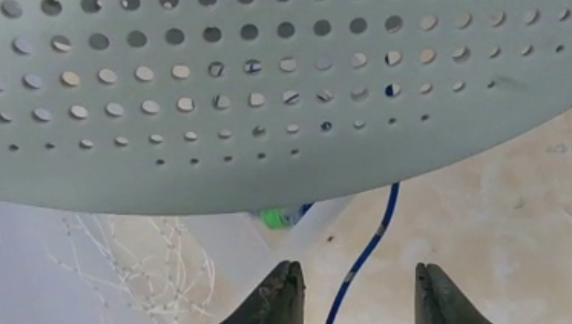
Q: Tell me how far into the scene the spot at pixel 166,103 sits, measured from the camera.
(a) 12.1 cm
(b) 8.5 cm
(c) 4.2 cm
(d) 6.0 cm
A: b
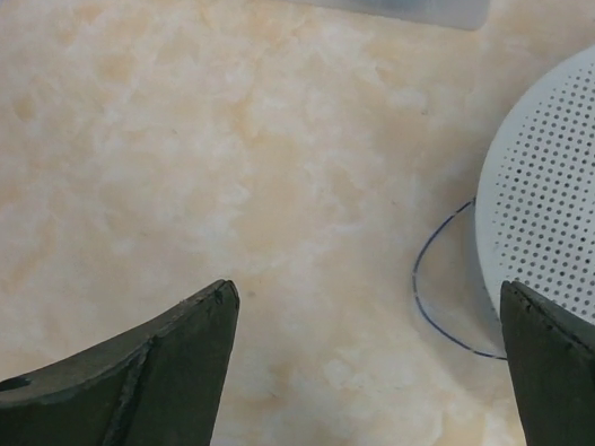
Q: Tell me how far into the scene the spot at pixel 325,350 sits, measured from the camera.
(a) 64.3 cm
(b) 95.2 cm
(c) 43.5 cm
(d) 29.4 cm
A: d
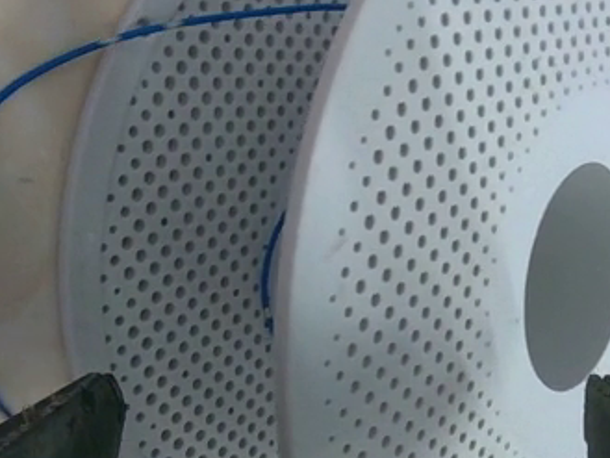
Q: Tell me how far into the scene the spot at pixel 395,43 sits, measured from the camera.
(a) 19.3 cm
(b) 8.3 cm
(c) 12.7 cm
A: c
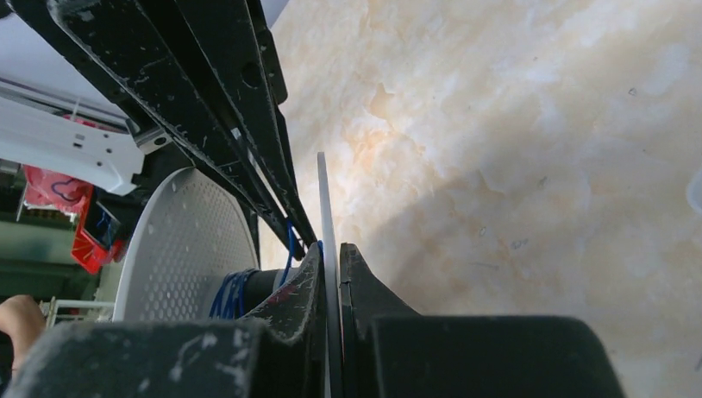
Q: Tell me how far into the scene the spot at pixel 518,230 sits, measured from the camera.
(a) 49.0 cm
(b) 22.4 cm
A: b
